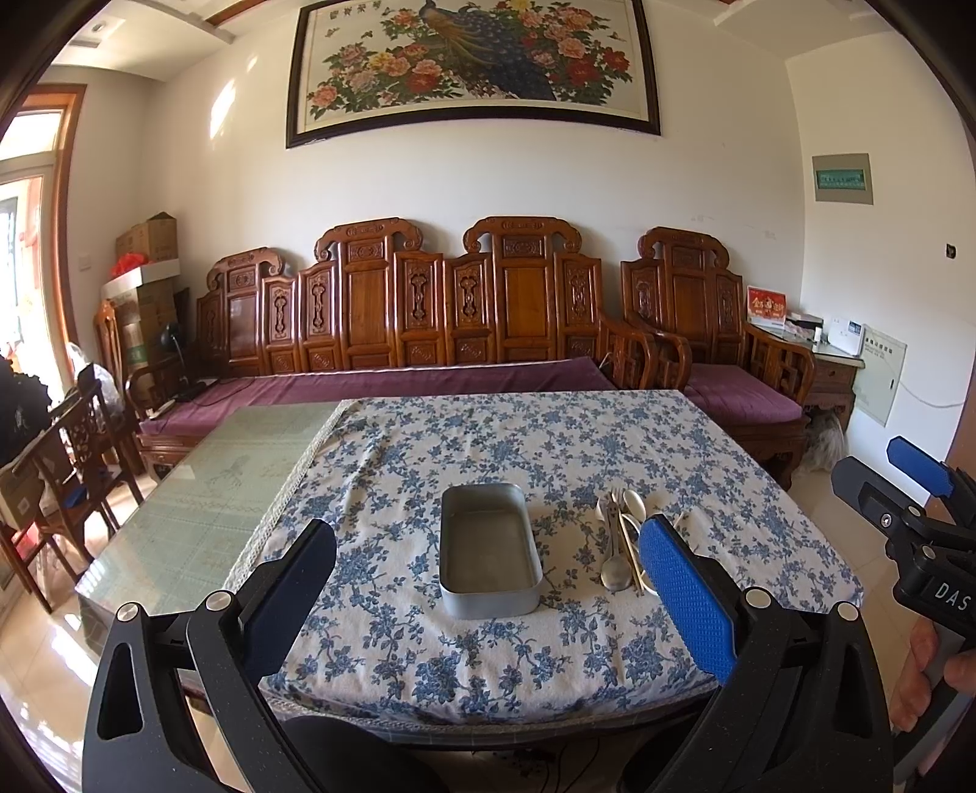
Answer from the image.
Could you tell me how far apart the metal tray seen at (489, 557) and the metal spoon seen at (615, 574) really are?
around 7 inches
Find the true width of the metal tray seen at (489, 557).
around 5 inches
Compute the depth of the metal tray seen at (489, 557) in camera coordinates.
around 20 inches
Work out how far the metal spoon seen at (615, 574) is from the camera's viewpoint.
around 18 inches
